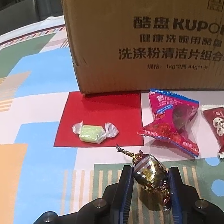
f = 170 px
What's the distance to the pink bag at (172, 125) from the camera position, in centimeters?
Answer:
The camera is 13.9 centimeters from the pink bag at (172, 125).
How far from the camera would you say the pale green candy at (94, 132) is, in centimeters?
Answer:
Estimated at 17.0 centimeters.
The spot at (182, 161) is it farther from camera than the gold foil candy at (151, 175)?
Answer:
yes
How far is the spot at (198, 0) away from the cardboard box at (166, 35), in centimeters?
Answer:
I'd say 4.9 centimeters.
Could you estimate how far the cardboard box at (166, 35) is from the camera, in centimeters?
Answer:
15.2 centimeters, roughly.
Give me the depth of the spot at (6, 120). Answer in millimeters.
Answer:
The spot at (6, 120) sits about 217 millimeters away.
